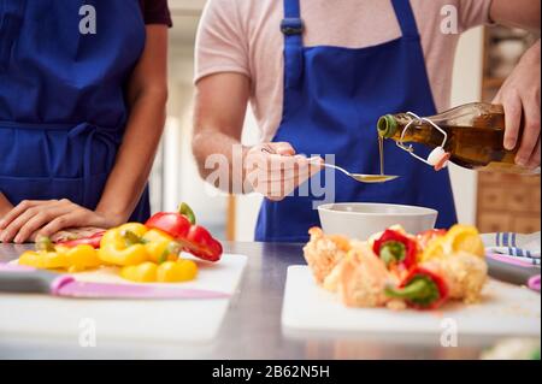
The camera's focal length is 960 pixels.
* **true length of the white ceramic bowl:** 0.5 feet
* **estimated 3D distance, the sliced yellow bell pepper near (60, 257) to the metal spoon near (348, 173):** 1.3 feet
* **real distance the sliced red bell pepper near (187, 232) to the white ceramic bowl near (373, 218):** 0.8 feet
